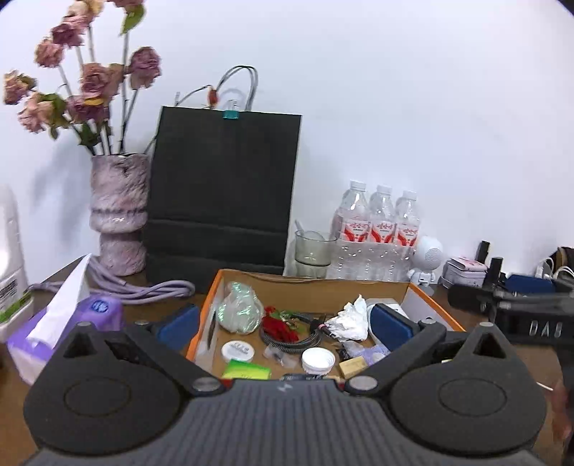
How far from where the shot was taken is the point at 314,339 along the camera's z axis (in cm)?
34.7

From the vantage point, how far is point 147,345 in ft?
0.24

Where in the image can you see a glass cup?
(313, 247)

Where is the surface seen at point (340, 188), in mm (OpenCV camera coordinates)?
(113, -108, 545)

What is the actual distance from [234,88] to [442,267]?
0.65m

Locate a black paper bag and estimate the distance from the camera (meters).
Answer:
(222, 190), 0.423 meters

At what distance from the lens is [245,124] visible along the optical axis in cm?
40.6

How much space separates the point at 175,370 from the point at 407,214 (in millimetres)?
562

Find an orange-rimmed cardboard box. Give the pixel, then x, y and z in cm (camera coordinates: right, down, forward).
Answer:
(315, 283), at (4.7, 6.9, 42.0)

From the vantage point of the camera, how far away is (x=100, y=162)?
1.245ft

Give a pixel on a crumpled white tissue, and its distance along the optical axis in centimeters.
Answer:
(349,319), 37.4 centimeters

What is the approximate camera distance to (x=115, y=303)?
0.848 ft

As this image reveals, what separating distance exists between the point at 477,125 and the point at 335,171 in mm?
430

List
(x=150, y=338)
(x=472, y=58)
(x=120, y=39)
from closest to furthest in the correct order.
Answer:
(x=150, y=338) → (x=120, y=39) → (x=472, y=58)

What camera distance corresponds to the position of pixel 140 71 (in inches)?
12.02

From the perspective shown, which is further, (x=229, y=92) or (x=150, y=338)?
(x=229, y=92)

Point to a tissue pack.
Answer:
(46, 322)

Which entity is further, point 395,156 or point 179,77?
point 395,156

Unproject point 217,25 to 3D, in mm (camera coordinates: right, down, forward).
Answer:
(-146, -462, 427)

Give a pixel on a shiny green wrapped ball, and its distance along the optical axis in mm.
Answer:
(238,310), 342 mm

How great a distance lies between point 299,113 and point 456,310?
0.53 meters

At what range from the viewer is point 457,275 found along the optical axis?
565 mm

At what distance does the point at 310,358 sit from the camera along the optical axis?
30.1 centimetres
